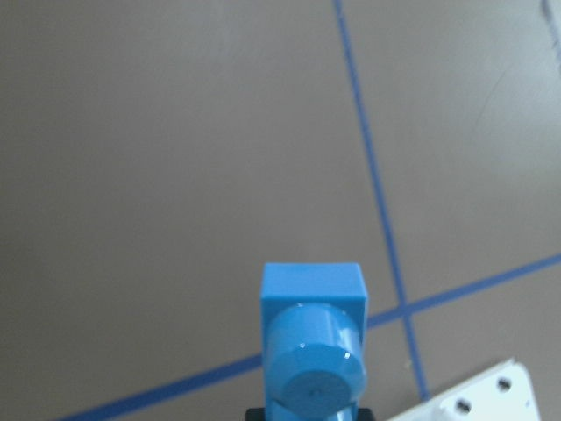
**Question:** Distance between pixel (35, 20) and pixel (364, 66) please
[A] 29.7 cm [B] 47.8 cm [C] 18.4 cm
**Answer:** A

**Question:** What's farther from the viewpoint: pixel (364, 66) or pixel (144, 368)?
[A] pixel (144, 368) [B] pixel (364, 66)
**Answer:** B

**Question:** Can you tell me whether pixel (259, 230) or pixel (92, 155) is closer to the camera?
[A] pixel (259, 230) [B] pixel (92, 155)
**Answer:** B

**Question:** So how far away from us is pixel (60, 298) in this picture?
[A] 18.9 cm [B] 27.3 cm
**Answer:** B

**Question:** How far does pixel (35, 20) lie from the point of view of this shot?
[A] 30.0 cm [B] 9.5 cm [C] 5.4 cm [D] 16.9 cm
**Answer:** A

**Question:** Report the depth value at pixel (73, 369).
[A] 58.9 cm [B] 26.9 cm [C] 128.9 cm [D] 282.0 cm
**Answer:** B

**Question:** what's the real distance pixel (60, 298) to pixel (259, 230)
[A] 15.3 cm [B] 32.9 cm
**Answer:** A

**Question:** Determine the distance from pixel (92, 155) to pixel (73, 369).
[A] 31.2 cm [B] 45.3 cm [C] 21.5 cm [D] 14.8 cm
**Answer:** D

